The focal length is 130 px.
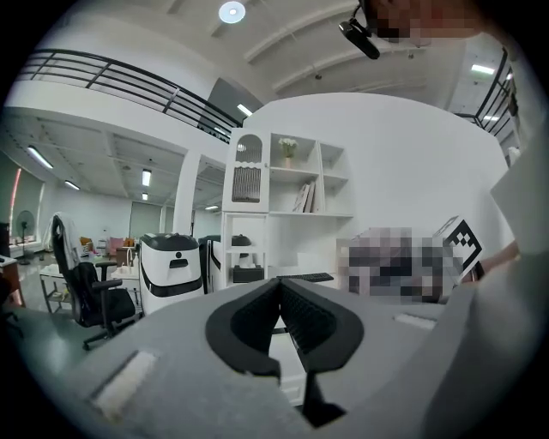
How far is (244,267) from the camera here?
876 mm

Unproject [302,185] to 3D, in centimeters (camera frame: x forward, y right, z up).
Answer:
(113.7, 23.7, 29.0)

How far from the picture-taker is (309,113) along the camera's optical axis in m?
1.391

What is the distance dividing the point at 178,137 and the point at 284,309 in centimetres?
238.1

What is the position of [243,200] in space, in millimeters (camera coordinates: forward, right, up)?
(800, -208, 110)

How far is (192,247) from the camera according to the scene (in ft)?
3.473

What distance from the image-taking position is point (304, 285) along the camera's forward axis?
97 mm

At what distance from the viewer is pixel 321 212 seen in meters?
0.916

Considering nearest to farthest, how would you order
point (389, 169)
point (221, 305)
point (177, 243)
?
point (221, 305), point (389, 169), point (177, 243)

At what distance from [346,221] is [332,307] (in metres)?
1.117

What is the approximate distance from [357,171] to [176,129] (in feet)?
7.894

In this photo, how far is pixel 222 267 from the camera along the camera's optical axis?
2.457 ft

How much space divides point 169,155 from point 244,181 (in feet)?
8.245

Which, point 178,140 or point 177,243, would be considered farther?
point 178,140

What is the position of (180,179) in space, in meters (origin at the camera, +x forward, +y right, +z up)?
(1.627, -1.416, 0.565)

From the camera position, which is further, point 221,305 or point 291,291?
point 291,291

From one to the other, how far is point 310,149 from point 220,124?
2368mm

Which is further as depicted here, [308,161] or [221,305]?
[308,161]

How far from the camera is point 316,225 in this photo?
1268 millimetres

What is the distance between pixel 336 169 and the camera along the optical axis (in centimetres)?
112.5

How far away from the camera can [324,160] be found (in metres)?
1.201

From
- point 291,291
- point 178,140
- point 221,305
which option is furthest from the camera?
point 178,140

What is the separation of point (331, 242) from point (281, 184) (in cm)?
70.8
